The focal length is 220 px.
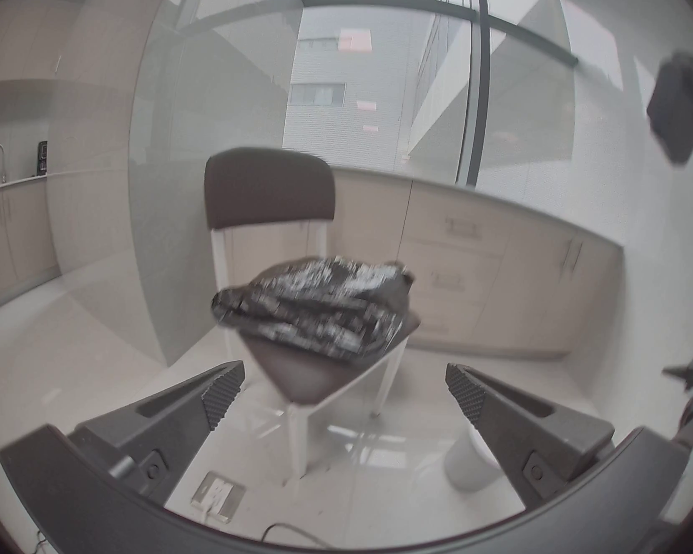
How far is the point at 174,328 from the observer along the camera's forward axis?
0.700m

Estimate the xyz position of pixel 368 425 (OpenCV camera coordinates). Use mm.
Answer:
(79, 519, 673)

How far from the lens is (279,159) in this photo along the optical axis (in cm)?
49.1

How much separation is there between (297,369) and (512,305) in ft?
3.251

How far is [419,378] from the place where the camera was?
895mm

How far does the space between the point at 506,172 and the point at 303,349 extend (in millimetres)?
1424

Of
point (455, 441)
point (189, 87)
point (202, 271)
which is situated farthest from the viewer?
point (202, 271)

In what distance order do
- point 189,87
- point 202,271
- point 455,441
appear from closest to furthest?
point 189,87 → point 455,441 → point 202,271

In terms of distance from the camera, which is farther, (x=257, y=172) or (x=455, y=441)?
(x=455, y=441)

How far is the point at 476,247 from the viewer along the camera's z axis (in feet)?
2.572

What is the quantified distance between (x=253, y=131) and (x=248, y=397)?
1.198 m

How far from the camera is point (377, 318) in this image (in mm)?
376

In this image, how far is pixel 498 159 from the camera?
99.9cm

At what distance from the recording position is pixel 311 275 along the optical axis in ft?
1.683

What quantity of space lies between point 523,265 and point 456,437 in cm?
73.4

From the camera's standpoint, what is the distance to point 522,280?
2.630 feet

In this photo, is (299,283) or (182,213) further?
(182,213)

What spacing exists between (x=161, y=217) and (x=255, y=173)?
403 mm

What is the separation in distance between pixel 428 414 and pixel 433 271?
568mm

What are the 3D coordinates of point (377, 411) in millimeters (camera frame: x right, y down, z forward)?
(111, 475, 693)

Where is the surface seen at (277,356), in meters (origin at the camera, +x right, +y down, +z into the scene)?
(-0.118, 0.138, 0.352)

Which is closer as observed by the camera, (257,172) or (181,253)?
(257,172)

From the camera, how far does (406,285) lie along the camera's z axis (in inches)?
20.78
